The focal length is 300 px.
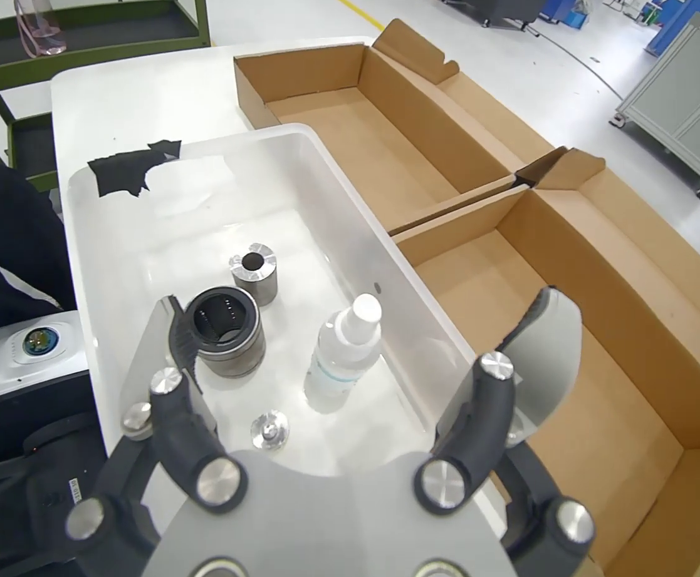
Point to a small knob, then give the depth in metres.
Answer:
(269, 430), 0.230 metres

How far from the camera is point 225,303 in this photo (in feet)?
0.719

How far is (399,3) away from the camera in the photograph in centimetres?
250.1

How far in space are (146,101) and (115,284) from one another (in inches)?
12.55

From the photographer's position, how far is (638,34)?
3.840 meters

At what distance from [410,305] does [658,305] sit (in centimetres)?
28.2

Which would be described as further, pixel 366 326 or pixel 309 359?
pixel 309 359

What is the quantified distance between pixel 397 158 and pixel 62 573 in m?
0.782

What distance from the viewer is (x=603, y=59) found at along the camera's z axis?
2.809m

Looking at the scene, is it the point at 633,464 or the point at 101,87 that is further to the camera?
the point at 101,87

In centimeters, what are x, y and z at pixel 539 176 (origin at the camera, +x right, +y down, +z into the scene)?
(20.8, -12.4, 32.1)

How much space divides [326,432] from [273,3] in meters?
2.898

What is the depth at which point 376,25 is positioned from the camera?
2.121 metres

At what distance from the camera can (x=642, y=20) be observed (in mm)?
4086

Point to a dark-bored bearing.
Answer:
(224,335)

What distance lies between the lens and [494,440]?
0.233ft

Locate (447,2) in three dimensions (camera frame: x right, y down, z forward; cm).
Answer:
(101.5, -299.3, 283.6)

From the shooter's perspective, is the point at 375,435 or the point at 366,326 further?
the point at 375,435

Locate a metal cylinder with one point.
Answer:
(254, 275)

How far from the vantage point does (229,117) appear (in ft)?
1.323
